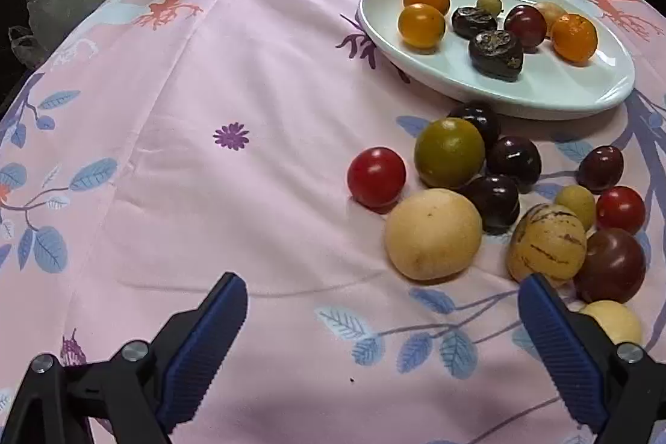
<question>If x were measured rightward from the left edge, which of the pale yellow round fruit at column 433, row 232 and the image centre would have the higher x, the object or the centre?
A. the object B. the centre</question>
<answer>A.</answer>
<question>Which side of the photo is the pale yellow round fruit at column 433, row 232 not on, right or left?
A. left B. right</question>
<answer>A.</answer>
